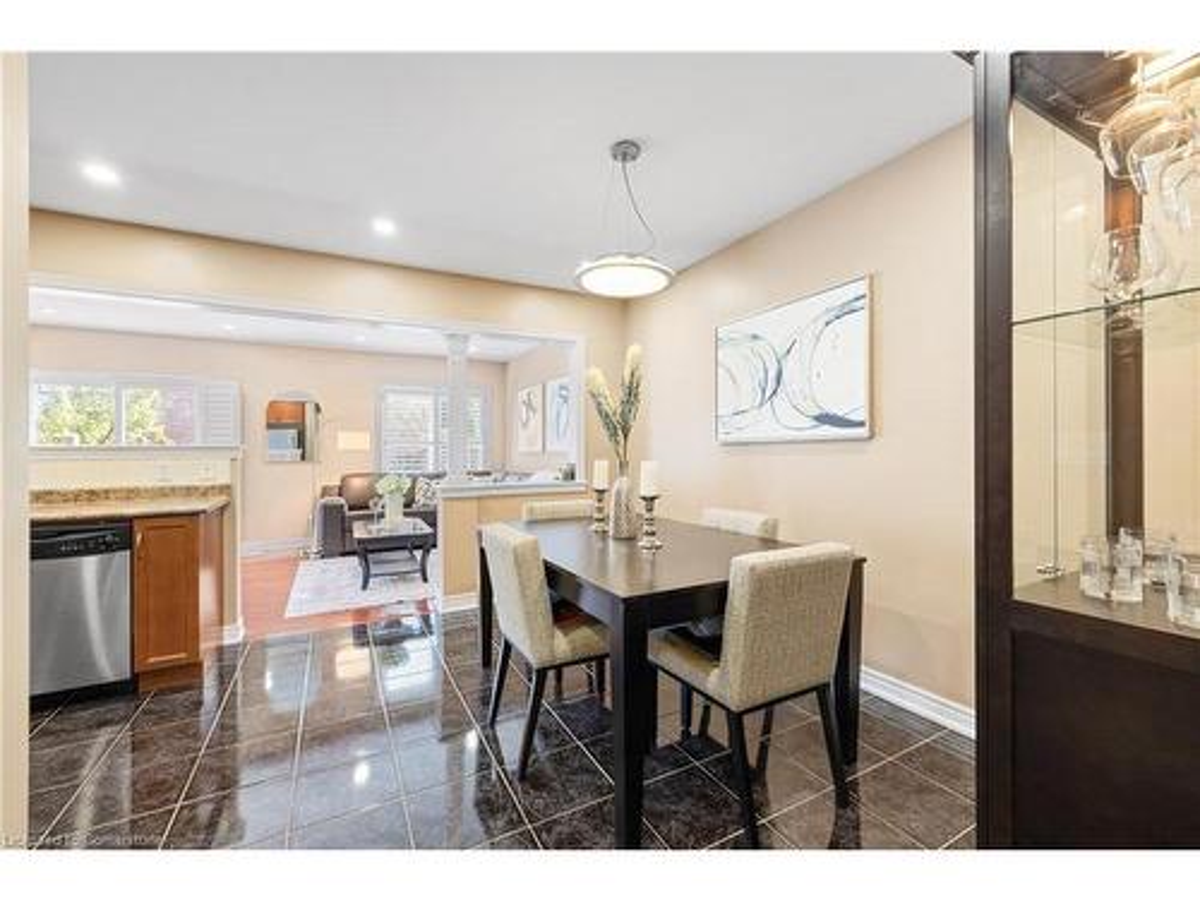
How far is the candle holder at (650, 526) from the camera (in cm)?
235.7
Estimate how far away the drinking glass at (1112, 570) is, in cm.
101.8
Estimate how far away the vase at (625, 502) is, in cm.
251.0
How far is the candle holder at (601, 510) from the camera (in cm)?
284.9
